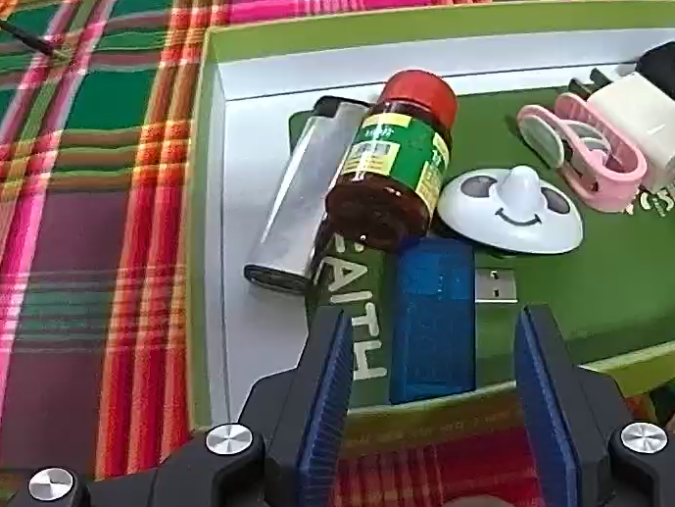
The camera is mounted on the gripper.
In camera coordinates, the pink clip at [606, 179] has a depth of 192 mm.
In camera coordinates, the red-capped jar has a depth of 168 mm.
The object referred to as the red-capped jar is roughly 60 mm long.
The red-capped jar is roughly 28 mm across.
